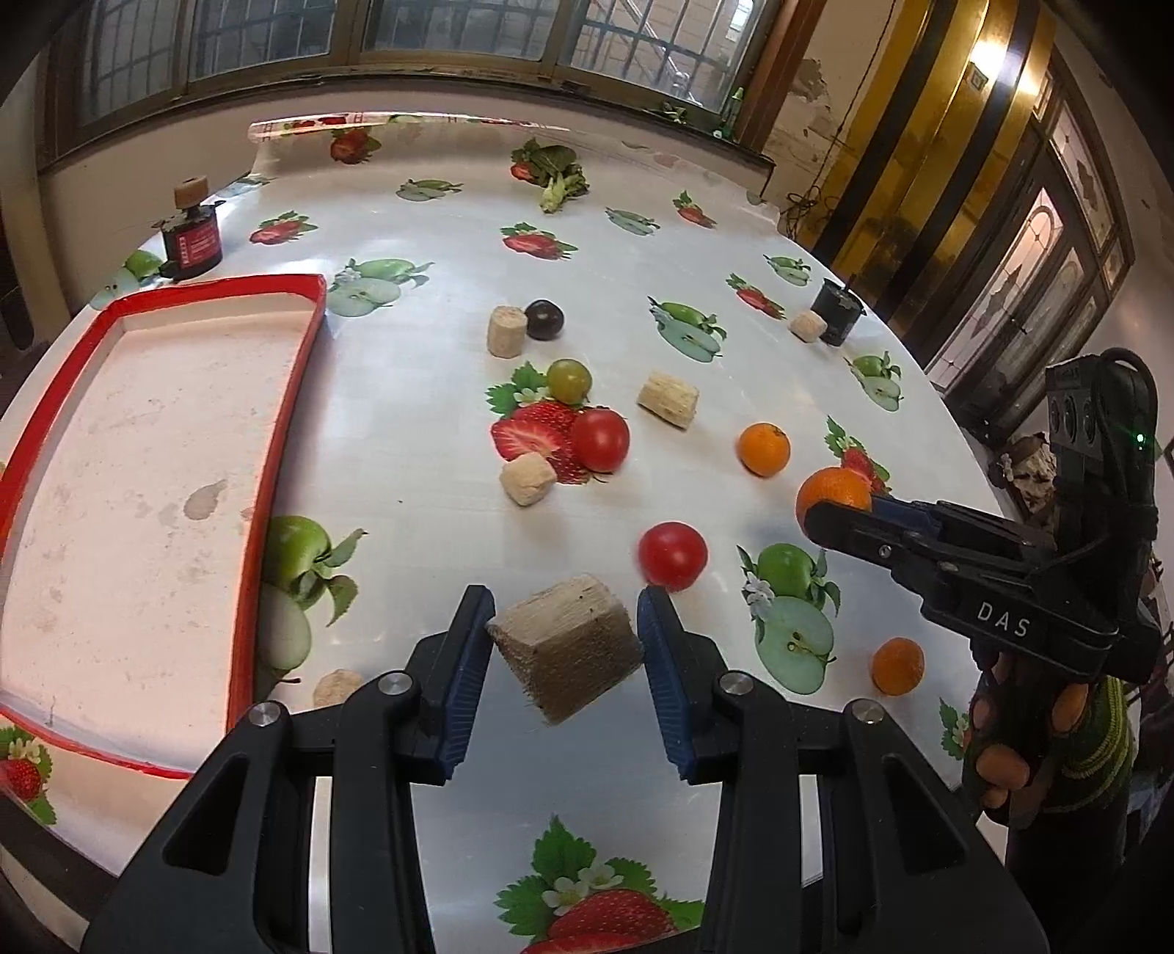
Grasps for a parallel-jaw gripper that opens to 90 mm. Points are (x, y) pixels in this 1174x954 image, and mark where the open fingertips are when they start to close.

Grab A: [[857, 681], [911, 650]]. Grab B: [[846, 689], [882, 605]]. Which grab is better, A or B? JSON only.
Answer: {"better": "A", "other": "misses"}

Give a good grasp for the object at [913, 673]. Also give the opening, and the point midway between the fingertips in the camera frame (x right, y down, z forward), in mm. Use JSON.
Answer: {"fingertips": [[875, 628], [900, 714]], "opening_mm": 58, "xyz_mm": [194, 114, 201]}

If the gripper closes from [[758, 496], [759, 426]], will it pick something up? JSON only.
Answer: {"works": true}

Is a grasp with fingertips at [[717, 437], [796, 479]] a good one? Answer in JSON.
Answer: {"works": true}

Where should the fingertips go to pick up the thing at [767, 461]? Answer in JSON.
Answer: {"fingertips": [[728, 434], [787, 480]]}

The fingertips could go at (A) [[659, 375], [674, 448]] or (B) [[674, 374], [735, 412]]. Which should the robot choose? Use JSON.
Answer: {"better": "A", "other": "misses"}

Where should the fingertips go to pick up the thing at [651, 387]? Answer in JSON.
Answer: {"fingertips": [[616, 384], [710, 437]]}

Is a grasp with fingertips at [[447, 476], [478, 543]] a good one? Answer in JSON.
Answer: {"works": false, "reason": "misses"}

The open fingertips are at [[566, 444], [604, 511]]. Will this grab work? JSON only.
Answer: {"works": false, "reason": "misses"}

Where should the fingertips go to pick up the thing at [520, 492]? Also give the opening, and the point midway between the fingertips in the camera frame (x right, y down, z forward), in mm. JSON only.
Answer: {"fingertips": [[479, 476], [568, 503]], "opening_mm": 45, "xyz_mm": [-20, 4, 220]}

